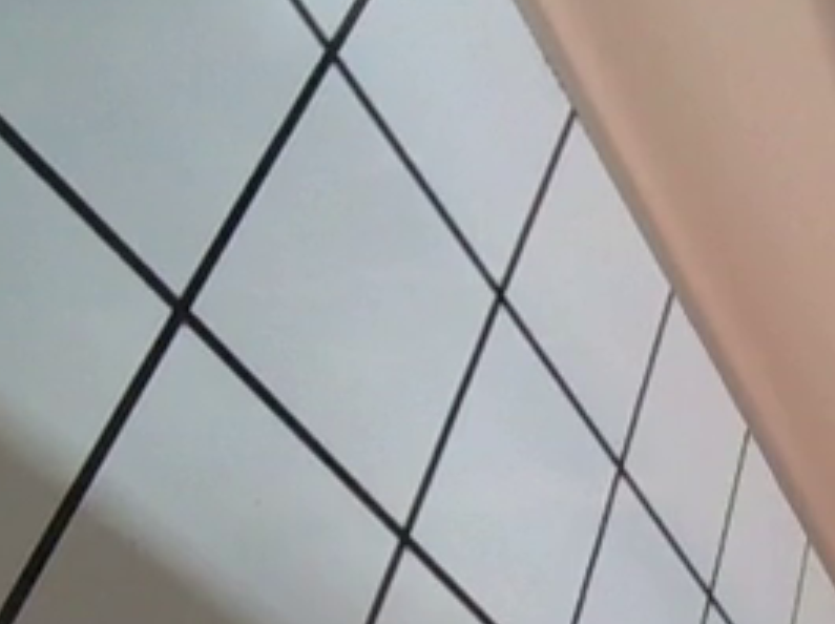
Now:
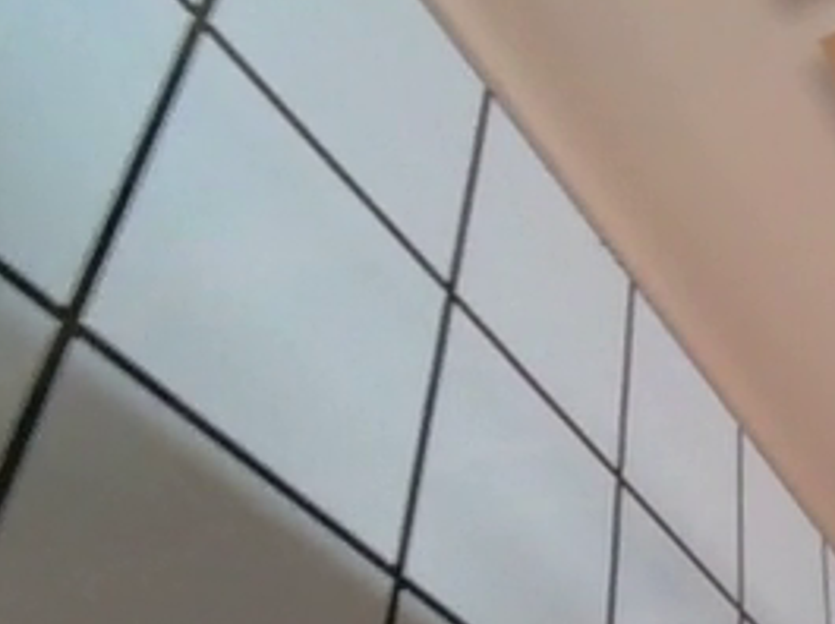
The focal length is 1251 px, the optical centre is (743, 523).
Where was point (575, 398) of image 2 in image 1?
[464, 203]
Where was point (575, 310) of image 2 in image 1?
[490, 116]
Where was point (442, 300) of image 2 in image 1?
[318, 58]
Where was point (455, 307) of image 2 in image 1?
[334, 69]
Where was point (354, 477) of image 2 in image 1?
[152, 199]
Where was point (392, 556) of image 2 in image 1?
[179, 289]
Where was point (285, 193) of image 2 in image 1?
out of view
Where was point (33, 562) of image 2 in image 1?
out of view
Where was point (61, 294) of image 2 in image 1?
out of view
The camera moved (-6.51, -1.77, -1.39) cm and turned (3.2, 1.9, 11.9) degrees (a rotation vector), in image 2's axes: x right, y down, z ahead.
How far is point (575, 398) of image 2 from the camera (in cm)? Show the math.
Match in image 1: (464, 203)
Lens distortion: small
Corrected for the turn = (464, 203) rotated by (-3.2, -1.9, -11.9) degrees = (371, 342)
Parallax in x = 371 - 575 = -204 px
Pixels from centre = 371 - 743 = -372 px
Depth = (focal length · move right - pixels from centre · move ahead) / parallax = (1251 · (-6.51) - (-372) · (-1.39)) / (-204) = (-8144.01 - 517.08) / (-204) = -8661.09 / (-204) = 42.5 cm
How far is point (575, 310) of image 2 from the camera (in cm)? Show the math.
Match in image 1: (490, 116)
Lens distortion: small
Corrected for the turn = (490, 116) rotated by (-3.2, -1.9, -11.9) degrees = (380, 253)
Parallax in x = 380 - 575 = -195 px
Pixels from centre = 380 - 743 = -363 px
Depth = (focal length · move right - pixels from centre · move ahead) / parallax = (1251 · (-6.51) - (-363) · (-1.39)) / (-195) = (-8144.01 - 504.57) / (-195) = -8648.58 / (-195) = 44.4 cm
